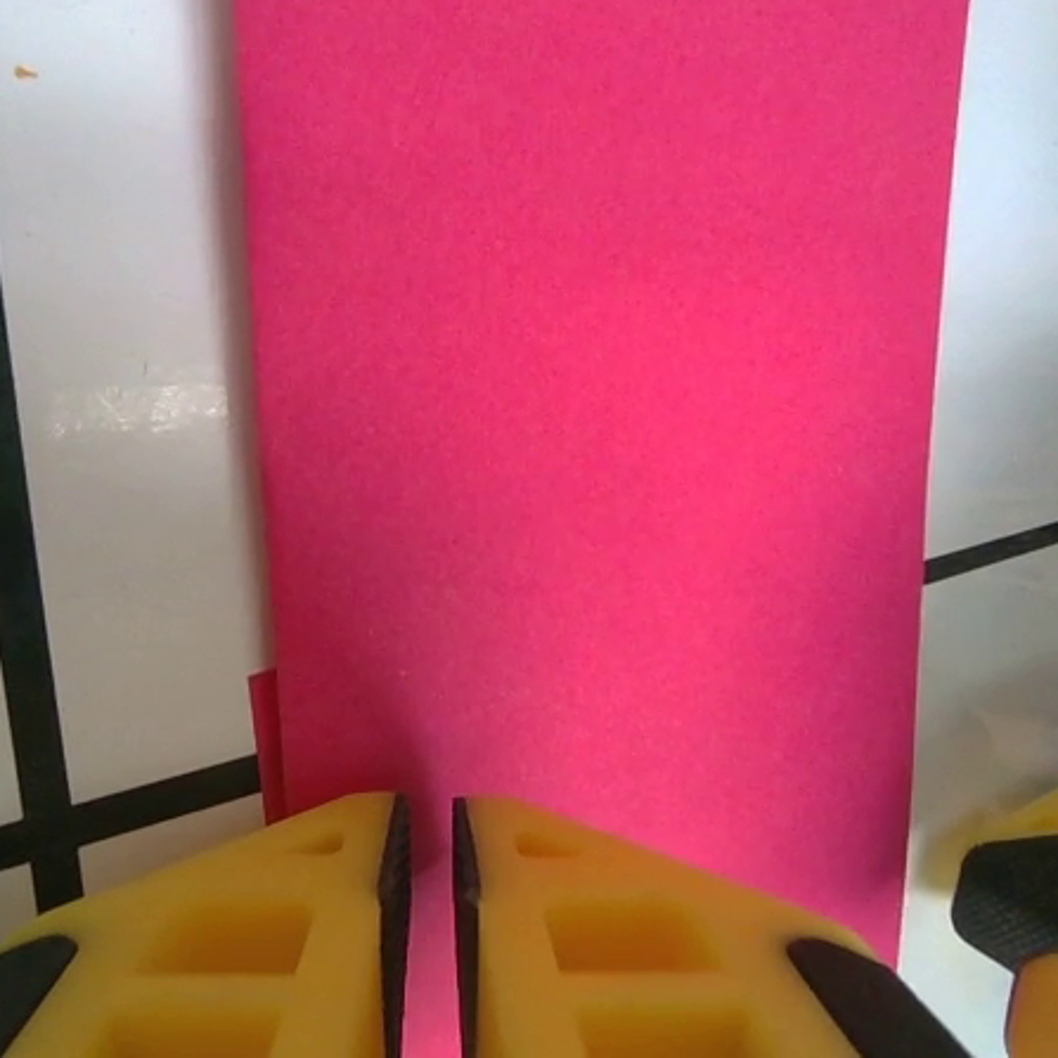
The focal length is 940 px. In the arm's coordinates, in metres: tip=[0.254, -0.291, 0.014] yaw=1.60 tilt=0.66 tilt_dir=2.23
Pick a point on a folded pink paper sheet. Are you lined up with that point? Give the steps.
Folded pink paper sheet: at (590, 325)
Where the gripper would land if lowered straight down: (408, 819)
Error right in the image ≈ 0.023 m
Error up in the image ≈ 0.051 m
Image right, in the arm's axes = (cos(yaw), sin(yaw)) = (cos(1.60), sin(1.60)) = (-0.029, 1.000)
Image up, in the arm's axes = (-sin(yaw), cos(yaw)) = (-1.000, -0.029)
Move = error right * image right + error up * image up = 0.023 * (-0.029, 1.000) + 0.051 * (-1.000, -0.029) = (-0.052, 0.022) m
Goal = tip + move = (0.254, -0.291) + (-0.052, 0.022) = (0.202, -0.269) m
Length of the move = sqrt((-0.052)^2 + 0.022^2) = 0.056 m
Lined up (within 0.02 m)? 0.056 >= 0.02, so no
